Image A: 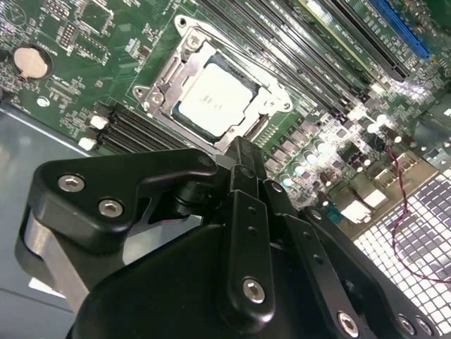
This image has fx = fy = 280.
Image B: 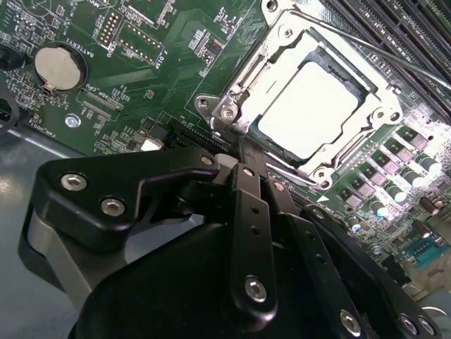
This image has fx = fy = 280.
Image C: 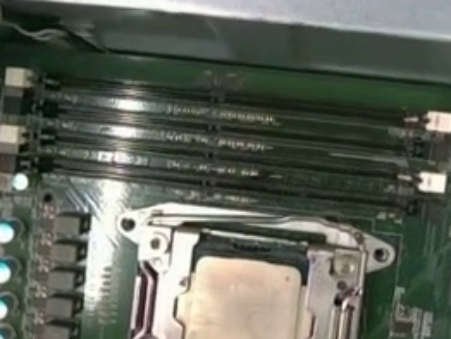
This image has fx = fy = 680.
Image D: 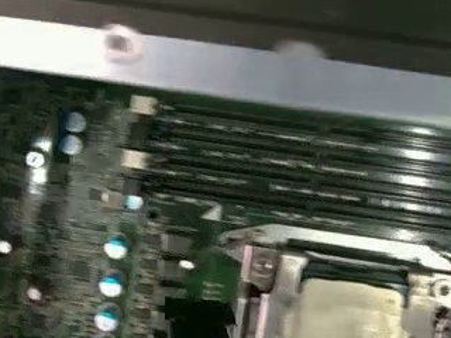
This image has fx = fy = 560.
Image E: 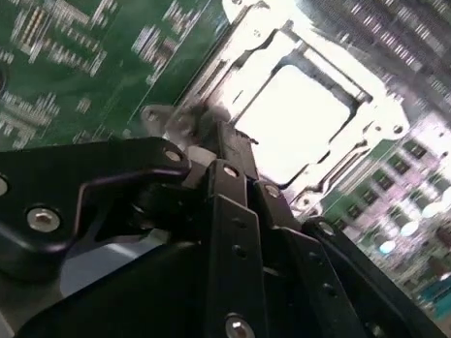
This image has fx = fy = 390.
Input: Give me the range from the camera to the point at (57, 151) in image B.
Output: 15.2 centimeters
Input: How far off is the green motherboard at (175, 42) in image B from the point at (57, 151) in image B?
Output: 8.8 centimeters
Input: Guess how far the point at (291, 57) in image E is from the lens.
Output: 15.0 centimeters
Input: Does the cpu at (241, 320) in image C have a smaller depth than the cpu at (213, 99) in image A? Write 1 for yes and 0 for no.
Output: 0
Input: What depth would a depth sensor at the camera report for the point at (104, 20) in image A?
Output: 17.8 centimeters
